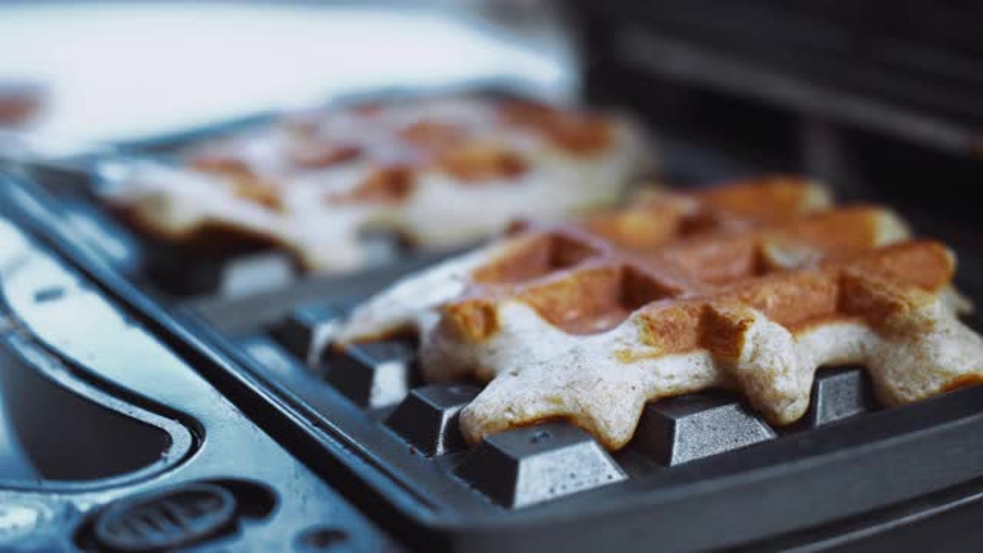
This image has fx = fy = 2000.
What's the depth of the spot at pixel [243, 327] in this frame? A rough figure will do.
37 cm

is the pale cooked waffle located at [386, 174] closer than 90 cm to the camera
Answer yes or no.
yes

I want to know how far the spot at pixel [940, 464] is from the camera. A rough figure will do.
30 cm

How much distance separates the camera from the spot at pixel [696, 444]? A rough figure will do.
30 cm

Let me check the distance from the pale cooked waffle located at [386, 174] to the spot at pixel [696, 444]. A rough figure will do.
14 cm

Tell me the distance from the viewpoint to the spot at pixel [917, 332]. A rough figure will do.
32 cm

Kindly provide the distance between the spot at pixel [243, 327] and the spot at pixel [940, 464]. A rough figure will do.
14 cm

